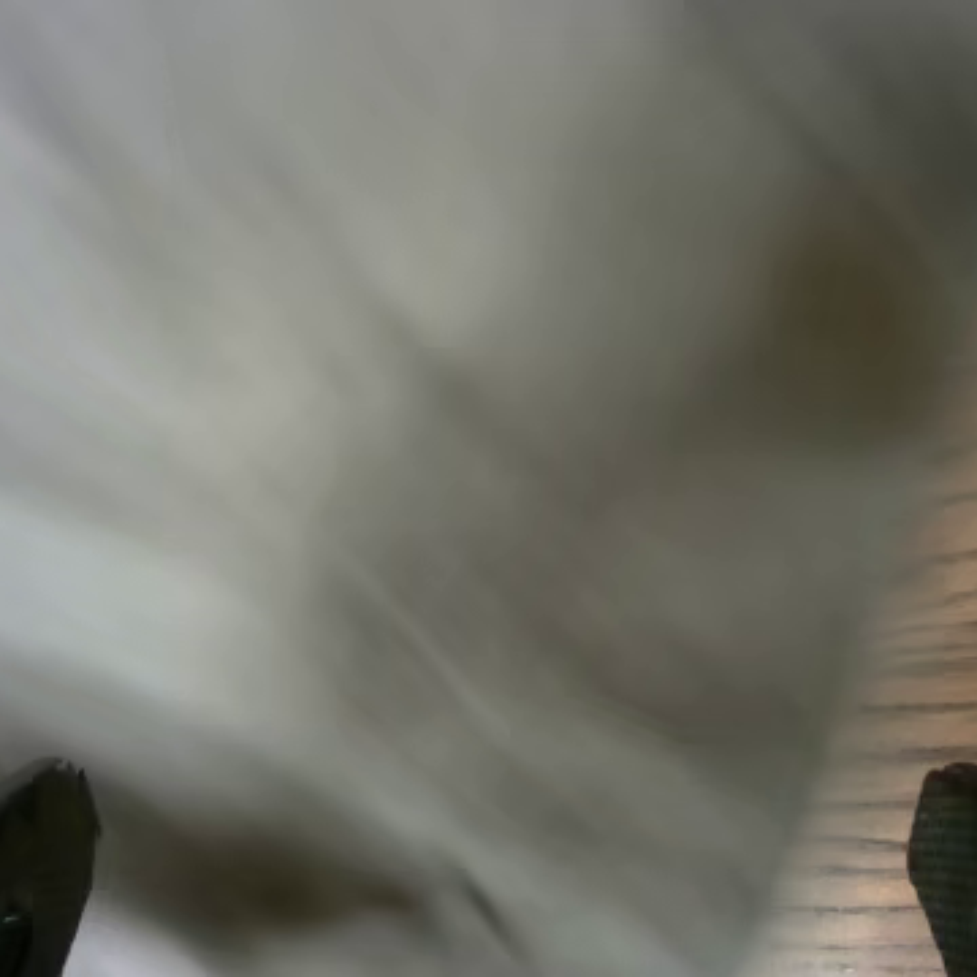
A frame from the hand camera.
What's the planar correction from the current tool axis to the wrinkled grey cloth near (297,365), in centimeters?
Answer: Left 3.3 cm, up 2.9 cm.
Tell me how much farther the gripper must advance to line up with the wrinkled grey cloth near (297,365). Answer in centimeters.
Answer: About 6.6 cm.
